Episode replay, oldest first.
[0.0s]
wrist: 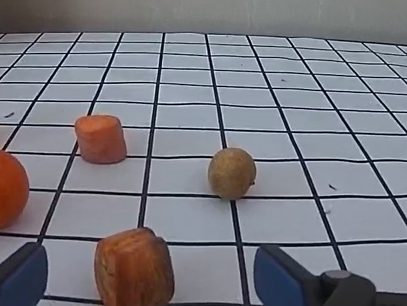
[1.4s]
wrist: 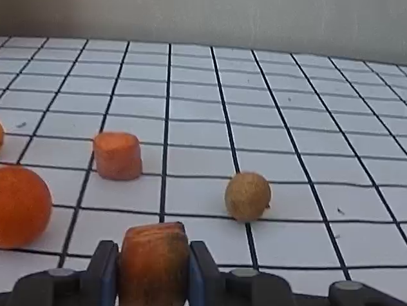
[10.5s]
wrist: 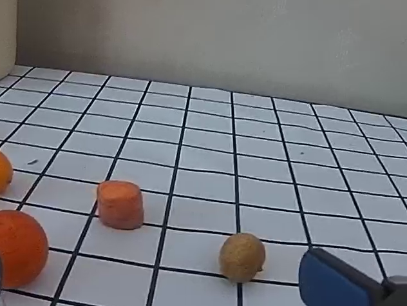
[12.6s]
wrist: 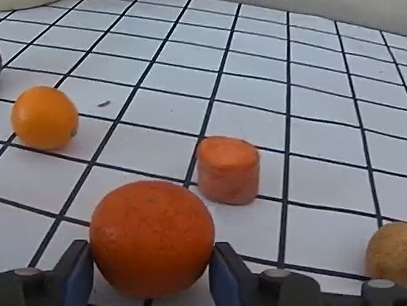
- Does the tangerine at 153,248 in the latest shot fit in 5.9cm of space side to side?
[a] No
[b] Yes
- [b] Yes
